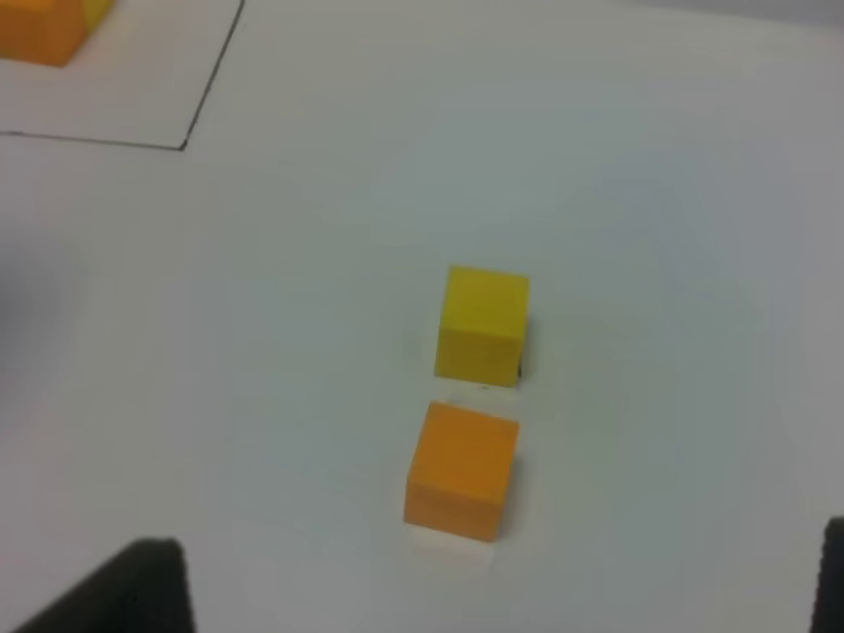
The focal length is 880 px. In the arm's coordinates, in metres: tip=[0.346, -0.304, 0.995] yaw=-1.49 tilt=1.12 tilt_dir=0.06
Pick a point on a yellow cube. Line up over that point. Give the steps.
Yellow cube: at (482, 320)
Where the gripper would land: below the image
Gap right in the image ~ 0.024 m
Gap up in the image ~ 0.225 m
Image right, in the arm's axes = (cos(yaw), sin(yaw)) = (cos(-1.49), sin(-1.49)) = (0.081, -0.997)
Image up, in the arm's axes = (-sin(yaw), cos(yaw)) = (0.997, 0.081)
Move = gap right * image right + gap up * image up = 0.024 * (0.081, -0.997) + 0.225 * (0.997, 0.081) = (0.226, -0.006) m
Goal = tip + move = (0.346, -0.304) + (0.226, -0.006) = (0.572, -0.310) m
Distance to move = sqrt(0.226**2 + (-0.006)**2) = 0.226 m
Lined up before moving (within 0.02 m)? 0.226 >= 0.02, so no
